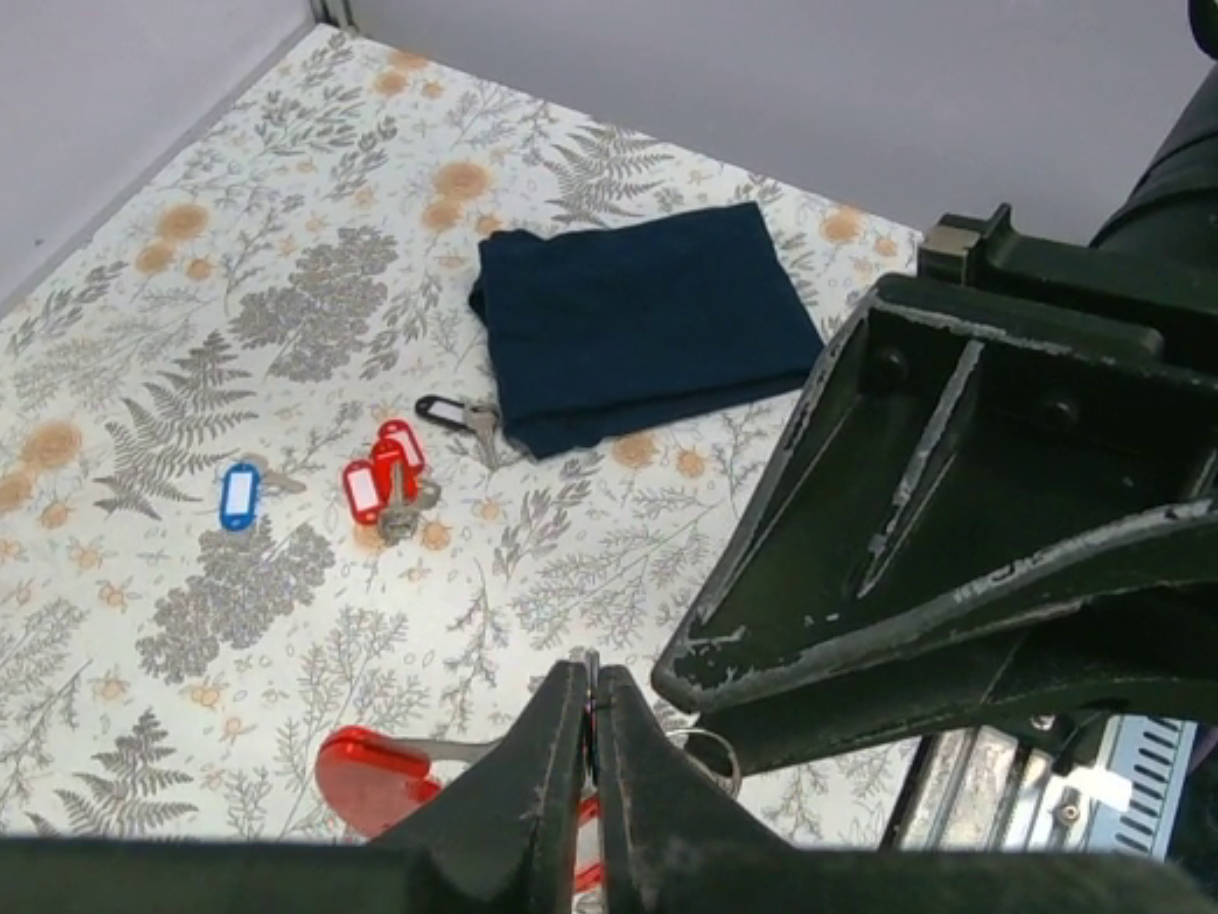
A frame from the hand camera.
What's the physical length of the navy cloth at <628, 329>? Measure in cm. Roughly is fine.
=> 22
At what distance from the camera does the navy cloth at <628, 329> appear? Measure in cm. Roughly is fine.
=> 63
